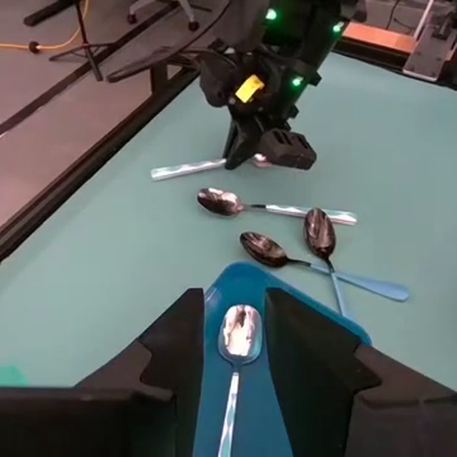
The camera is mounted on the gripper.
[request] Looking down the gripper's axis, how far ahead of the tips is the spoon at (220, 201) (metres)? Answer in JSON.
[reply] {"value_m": 0.353}
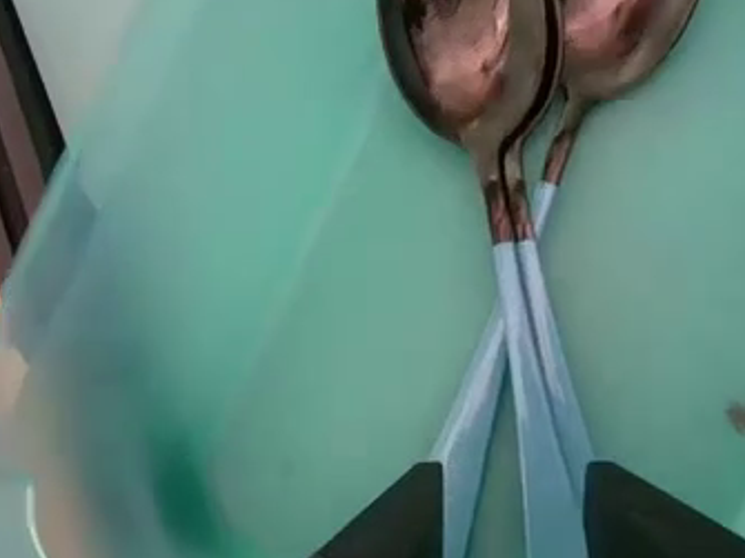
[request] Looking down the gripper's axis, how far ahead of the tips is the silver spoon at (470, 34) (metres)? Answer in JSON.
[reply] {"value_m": 0.072}
